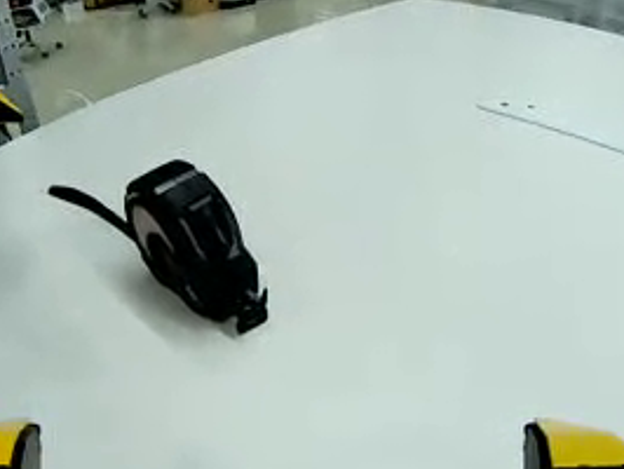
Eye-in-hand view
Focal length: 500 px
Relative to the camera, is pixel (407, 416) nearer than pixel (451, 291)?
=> yep
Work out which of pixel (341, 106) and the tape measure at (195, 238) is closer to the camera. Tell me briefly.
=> It's the tape measure at (195, 238).
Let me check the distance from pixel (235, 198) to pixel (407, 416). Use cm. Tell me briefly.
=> 24.7 cm or so.
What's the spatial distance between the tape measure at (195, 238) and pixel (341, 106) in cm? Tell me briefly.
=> Approximately 34.7 cm.
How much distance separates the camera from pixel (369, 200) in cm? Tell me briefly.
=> It's roughly 41.3 cm from the lens.
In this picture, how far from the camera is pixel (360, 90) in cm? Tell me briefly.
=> It's about 61.4 cm away.
